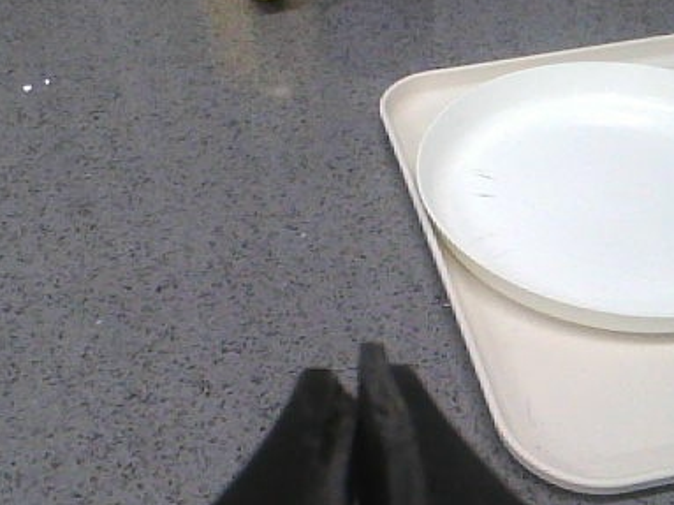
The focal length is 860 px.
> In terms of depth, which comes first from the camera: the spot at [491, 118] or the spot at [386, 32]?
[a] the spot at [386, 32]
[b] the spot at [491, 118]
[b] the spot at [491, 118]
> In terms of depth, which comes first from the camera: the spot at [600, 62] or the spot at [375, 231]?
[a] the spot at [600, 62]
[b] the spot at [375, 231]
[b] the spot at [375, 231]
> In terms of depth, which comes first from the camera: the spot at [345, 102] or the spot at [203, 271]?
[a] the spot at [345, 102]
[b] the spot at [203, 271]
[b] the spot at [203, 271]
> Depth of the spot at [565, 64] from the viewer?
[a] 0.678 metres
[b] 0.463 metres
[b] 0.463 metres
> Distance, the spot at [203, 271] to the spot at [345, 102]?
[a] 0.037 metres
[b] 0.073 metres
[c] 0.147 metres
[c] 0.147 metres
